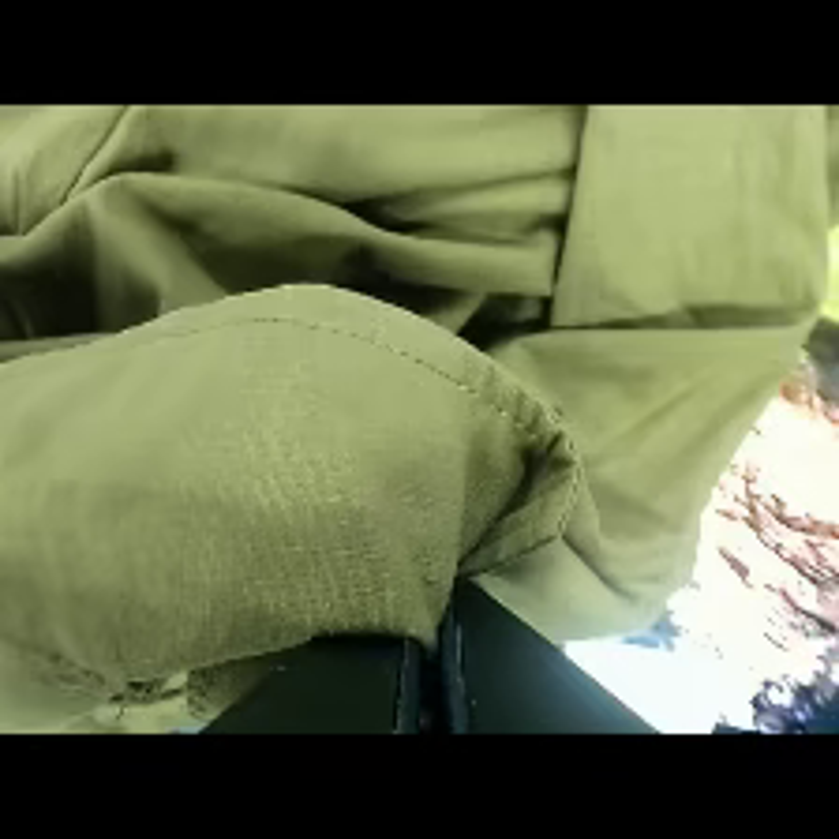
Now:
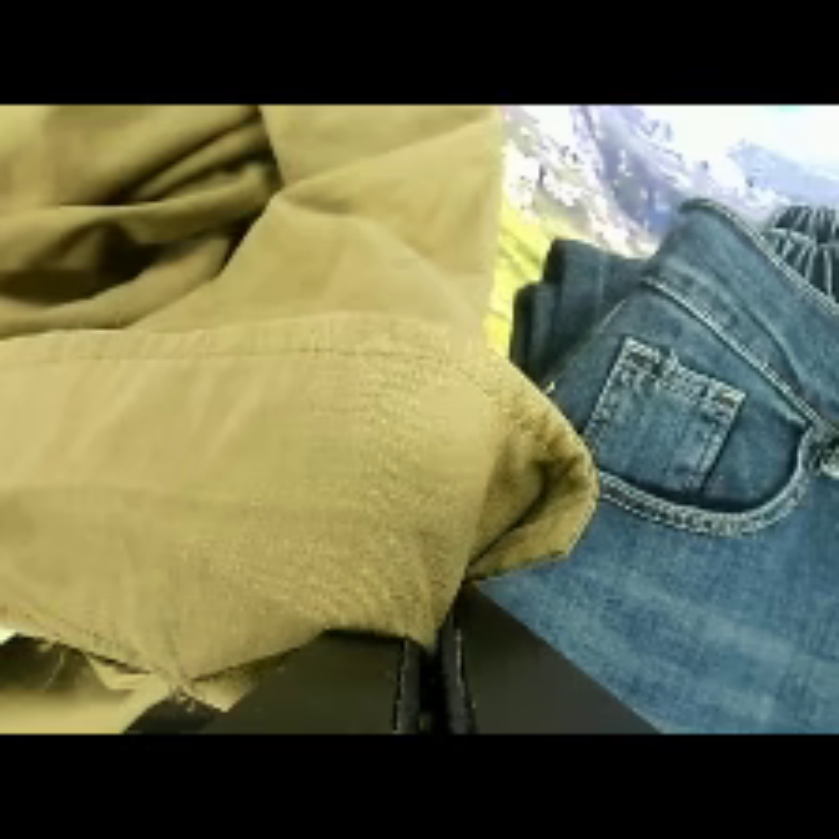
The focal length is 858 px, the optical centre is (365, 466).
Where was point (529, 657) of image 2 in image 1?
on the gripper
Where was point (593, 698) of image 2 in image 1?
on the gripper
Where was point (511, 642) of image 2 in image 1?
on the gripper
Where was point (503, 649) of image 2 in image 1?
on the gripper
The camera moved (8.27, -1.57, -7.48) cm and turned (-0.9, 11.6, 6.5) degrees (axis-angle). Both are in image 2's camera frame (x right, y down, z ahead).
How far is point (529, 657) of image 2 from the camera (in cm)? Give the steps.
In image 1: it moves with the camera, so can't triangulate
Depth by eye ~ 12.8 cm
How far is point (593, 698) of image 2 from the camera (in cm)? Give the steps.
In image 1: it moves with the camera, so can't triangulate
Depth by eye ~ 11.5 cm
